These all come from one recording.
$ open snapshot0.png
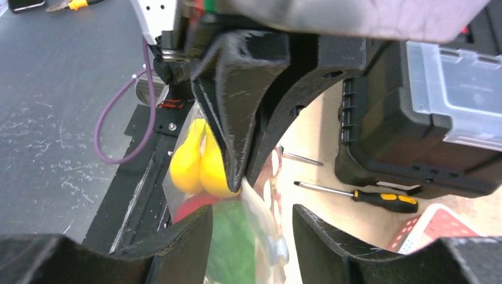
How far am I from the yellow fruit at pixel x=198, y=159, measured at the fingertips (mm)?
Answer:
124 mm
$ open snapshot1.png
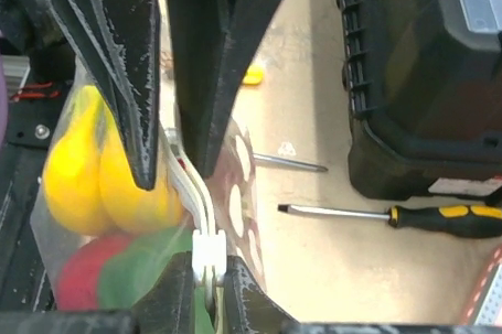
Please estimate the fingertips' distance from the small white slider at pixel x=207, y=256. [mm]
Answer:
10 mm
